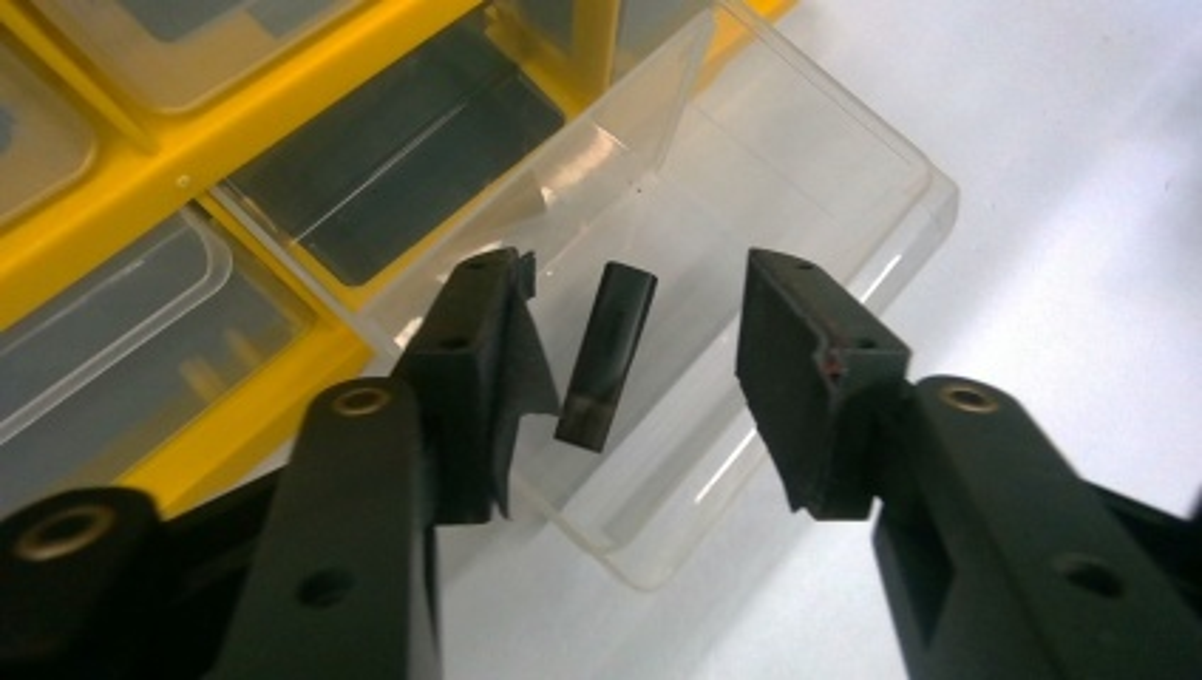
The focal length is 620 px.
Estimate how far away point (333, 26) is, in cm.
12.0
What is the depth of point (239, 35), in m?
0.11
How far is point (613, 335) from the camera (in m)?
0.20
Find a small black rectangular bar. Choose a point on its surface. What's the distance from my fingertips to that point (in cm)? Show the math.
Where the fingertips would meet: pixel (628, 313), depth ≈ 10.8 cm
Small black rectangular bar: pixel (608, 358), depth ≈ 19.5 cm
Ahead = object depth - fingertip depth = 19.5 - 10.8 = 8.7 cm
Right of the fingertips ≈ -0.3 cm
Down from the fingertips ≈ 1.0 cm
Straight-line distance = √(ahead² + right² + down²) = √(8.7² + (-0.3)² + 1.0²) = 8.8 cm
